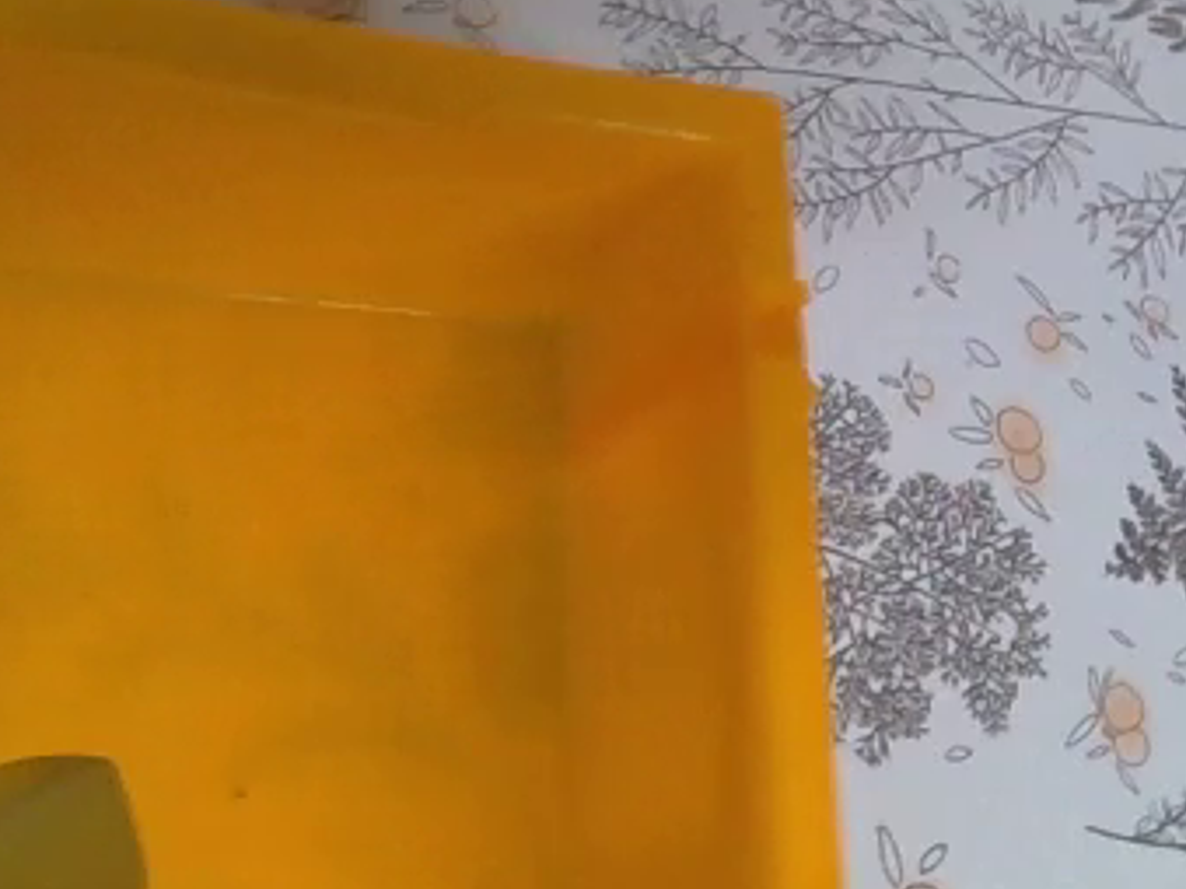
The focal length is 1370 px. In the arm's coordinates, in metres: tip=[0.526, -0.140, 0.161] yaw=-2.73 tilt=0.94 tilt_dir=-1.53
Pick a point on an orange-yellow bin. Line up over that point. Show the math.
Orange-yellow bin: at (162, 523)
Going straight down, the gripper lands at: (386, 852)
Gap right in the image ≈ -0.038 m
Gap up in the image ≈ 0.047 m
Image right, in the arm's axes = (cos(yaw), sin(yaw)) = (cos(-2.73), sin(-2.73)) = (-0.916, -0.400)
Image up, in the arm's axes = (-sin(yaw), cos(yaw)) = (0.400, -0.916)
Move = gap right × image right + gap up × image up = -0.038 × (-0.916, -0.400) + 0.047 × (0.400, -0.916) = (0.054, -0.028) m
Goal = tip + move = (0.526, -0.140) + (0.054, -0.028) = (0.580, -0.168) m
Distance to move = √(0.054² + (-0.028)²) = 0.061 m
Lined up already (within 0.02 m)? 0.061 ≥ 0.02, so no
